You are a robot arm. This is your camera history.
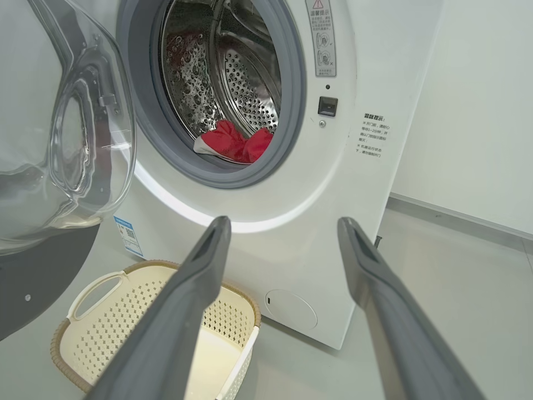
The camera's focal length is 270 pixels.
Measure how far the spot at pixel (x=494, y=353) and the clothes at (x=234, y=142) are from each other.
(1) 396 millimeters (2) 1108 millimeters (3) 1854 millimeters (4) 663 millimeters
4
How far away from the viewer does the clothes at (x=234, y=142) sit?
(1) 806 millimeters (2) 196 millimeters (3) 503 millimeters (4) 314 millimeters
3
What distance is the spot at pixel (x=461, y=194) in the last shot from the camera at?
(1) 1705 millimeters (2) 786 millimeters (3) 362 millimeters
2
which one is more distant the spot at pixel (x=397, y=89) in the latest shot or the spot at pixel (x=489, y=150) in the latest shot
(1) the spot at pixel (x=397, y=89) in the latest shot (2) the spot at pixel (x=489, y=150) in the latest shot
2
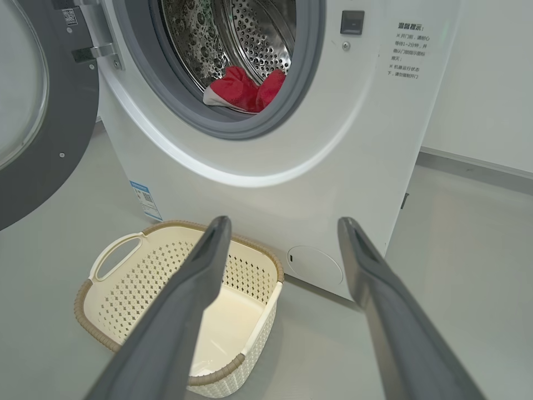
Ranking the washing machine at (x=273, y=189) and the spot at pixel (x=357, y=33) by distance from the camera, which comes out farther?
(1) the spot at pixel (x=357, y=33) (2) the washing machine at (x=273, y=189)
2
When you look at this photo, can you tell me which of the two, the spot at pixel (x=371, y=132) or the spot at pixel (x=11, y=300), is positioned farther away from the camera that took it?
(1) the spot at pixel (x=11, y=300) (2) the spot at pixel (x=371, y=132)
1
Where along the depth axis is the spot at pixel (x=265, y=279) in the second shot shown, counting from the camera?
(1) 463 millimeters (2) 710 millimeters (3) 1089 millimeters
1
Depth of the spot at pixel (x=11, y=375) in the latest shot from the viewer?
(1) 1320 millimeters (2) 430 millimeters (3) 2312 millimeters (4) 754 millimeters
2
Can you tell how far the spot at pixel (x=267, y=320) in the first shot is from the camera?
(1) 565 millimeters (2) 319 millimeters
1
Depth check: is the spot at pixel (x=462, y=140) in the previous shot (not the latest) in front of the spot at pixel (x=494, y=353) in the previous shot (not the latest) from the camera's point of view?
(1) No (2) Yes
1
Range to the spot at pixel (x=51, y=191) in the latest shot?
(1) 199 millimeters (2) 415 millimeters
2
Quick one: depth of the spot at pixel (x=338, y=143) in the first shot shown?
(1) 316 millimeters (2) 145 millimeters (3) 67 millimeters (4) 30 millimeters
1
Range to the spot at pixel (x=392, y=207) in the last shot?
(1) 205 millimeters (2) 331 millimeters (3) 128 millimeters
2
